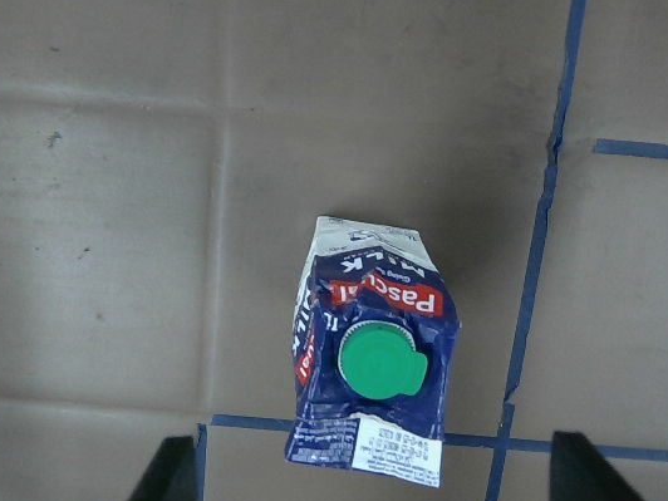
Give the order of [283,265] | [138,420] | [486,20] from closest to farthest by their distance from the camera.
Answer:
[486,20] < [283,265] < [138,420]

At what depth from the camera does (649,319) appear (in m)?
0.443

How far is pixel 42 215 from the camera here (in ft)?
1.385

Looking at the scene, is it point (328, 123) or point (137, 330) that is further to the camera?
point (137, 330)

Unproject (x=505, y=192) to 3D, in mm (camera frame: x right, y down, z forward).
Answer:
(123, -42, 420)

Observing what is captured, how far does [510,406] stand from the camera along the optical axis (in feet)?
1.510

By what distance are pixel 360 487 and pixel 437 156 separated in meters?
0.273

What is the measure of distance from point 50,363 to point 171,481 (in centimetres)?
37.5

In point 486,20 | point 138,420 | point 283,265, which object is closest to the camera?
point 486,20

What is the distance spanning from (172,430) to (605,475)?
400 millimetres

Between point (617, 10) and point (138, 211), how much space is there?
0.360 m

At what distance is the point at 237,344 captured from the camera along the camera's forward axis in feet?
1.468

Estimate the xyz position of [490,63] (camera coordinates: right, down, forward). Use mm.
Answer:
(107, -129, 399)

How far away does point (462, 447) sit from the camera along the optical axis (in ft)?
1.539

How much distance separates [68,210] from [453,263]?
0.285 m

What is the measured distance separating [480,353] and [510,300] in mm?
47

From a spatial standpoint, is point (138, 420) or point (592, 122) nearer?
point (592, 122)

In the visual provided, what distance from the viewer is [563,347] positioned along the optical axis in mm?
448

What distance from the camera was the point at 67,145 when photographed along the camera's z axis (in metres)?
0.410

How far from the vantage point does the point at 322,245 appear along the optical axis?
34.0 centimetres

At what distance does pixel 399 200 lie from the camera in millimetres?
421

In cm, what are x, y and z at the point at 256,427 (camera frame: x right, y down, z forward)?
(-6.1, 14.0, 46.5)

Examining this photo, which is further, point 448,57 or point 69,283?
point 69,283
